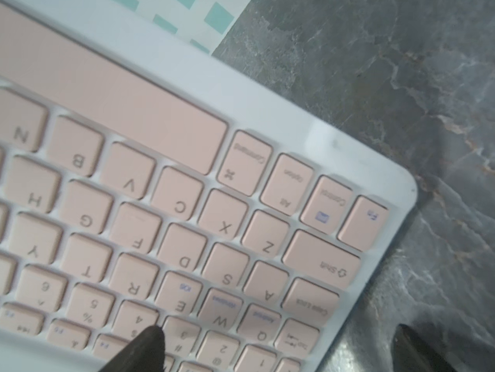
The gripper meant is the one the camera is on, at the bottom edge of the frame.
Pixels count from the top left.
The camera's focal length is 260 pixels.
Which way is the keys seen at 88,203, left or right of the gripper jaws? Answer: left
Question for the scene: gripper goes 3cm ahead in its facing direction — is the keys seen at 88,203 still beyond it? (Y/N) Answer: N
